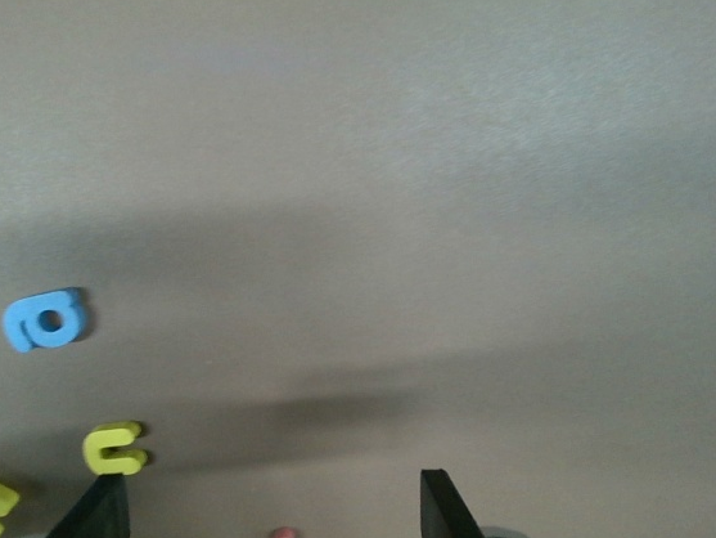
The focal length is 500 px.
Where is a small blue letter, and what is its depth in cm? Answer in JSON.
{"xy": [49, 319], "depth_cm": 21.6}
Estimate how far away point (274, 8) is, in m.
0.189
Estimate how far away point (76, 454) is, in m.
0.233
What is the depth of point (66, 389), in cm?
22.6
